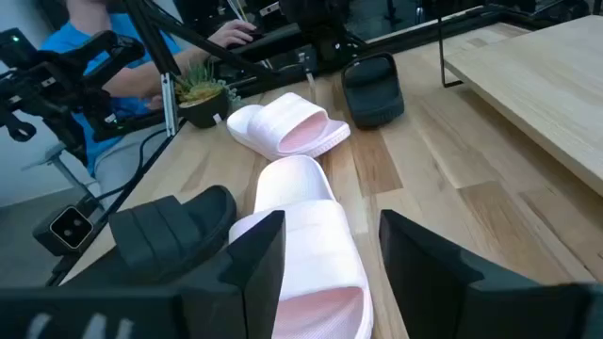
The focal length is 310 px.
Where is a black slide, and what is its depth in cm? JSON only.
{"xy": [369, 75], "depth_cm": 52.6}
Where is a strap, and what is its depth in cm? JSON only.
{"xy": [289, 109], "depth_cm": 42.8}
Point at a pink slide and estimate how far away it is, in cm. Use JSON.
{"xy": [284, 128], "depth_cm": 40.6}
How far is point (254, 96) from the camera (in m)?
0.71
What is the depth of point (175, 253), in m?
0.26
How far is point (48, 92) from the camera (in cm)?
67.3
